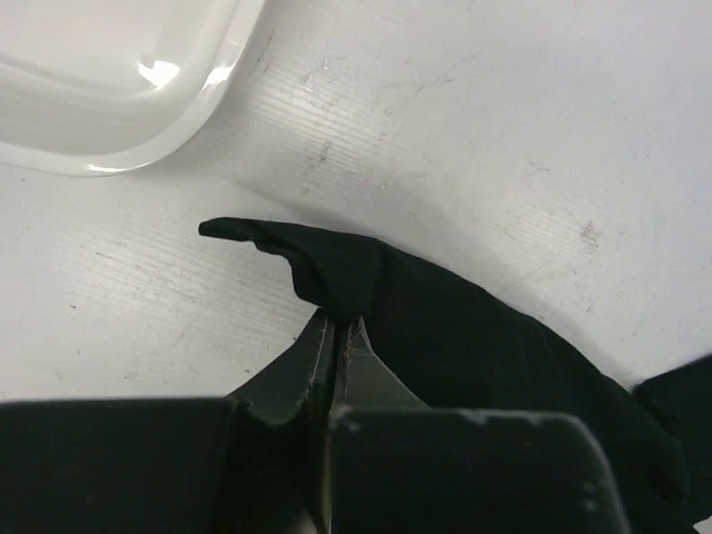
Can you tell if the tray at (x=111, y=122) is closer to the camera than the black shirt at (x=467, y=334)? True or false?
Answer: true
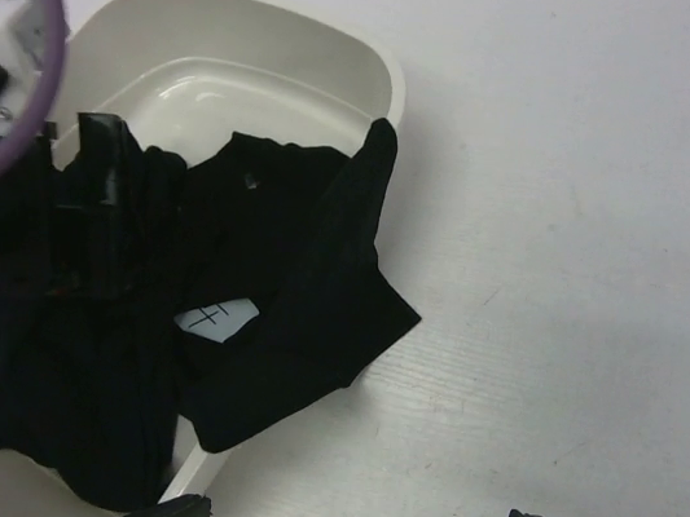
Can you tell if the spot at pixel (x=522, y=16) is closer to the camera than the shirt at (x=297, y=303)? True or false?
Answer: false
